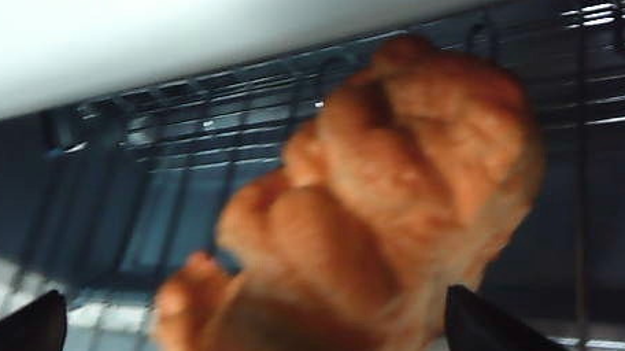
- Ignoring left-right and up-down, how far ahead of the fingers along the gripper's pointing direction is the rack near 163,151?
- Looks like 20.0 cm.
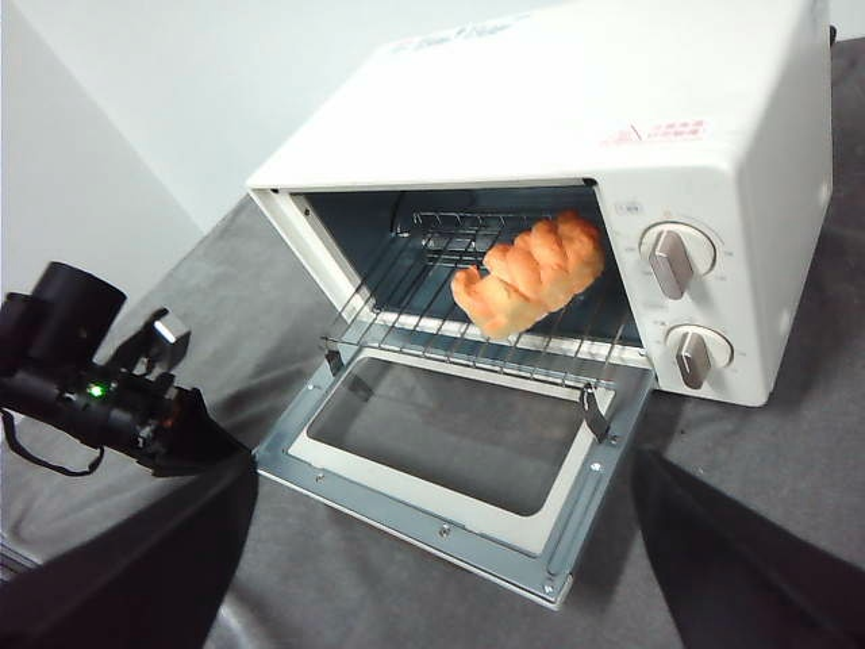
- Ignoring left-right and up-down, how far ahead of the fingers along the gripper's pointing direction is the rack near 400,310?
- Looks like 41.3 cm.
